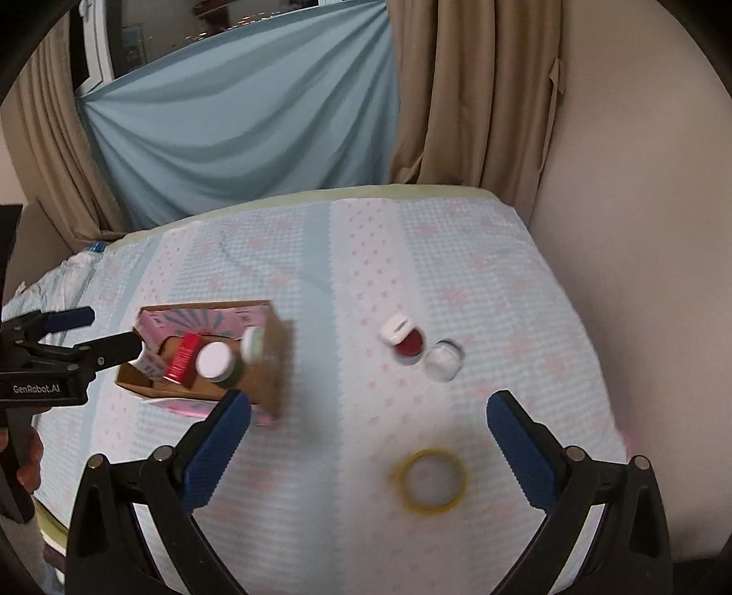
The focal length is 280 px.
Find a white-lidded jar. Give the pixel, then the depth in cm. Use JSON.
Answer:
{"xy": [214, 360], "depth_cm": 41.4}

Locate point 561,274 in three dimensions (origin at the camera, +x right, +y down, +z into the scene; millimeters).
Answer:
(596, -109, 713)

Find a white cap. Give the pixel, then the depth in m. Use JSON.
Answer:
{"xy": [394, 329], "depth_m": 0.439}

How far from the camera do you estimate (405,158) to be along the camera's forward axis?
769 millimetres

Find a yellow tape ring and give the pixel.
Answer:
[433, 481]

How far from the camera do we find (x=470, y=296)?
53.3 centimetres

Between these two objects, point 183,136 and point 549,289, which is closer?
point 549,289

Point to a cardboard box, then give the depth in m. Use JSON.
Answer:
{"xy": [270, 366], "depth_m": 0.402}

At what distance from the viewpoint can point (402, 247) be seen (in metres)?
0.620

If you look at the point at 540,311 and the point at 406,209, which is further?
the point at 406,209

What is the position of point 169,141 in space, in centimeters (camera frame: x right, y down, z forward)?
(-75.3, -63.5, 70.9)

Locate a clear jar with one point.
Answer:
(443, 360)

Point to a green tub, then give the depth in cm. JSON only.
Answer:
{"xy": [253, 343], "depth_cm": 41.5}

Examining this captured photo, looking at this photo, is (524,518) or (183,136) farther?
(183,136)

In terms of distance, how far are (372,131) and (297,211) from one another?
0.437 metres

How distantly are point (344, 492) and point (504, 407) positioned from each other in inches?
13.74

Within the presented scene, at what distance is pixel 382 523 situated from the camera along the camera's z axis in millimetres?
308

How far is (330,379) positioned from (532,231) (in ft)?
2.785

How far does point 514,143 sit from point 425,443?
0.881m

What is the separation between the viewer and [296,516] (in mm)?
315

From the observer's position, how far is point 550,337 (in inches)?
18.35

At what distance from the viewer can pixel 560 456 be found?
6.0 centimetres

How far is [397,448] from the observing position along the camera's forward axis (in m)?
0.378
